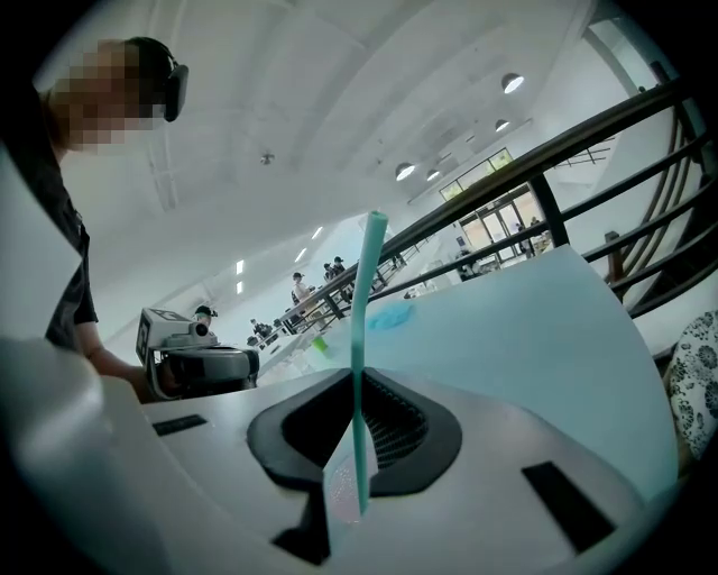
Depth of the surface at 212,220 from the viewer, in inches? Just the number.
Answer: 91.7
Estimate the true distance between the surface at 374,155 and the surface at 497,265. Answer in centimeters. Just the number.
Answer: 691.6
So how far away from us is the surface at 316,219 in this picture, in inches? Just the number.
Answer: 152.1
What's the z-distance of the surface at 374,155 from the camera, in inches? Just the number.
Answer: 170.1
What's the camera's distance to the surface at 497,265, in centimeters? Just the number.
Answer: 643.2
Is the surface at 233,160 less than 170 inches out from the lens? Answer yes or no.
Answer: yes
